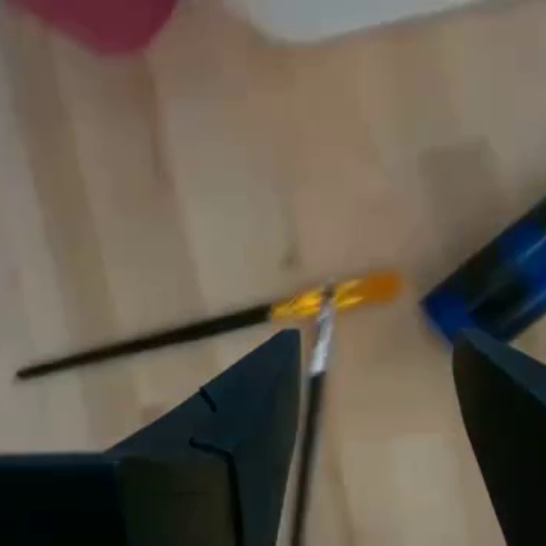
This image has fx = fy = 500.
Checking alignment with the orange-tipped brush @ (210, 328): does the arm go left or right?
left
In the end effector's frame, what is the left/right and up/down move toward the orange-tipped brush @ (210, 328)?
0.068 m left, 0.045 m down
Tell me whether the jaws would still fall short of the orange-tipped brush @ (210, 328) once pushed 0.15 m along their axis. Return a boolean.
false
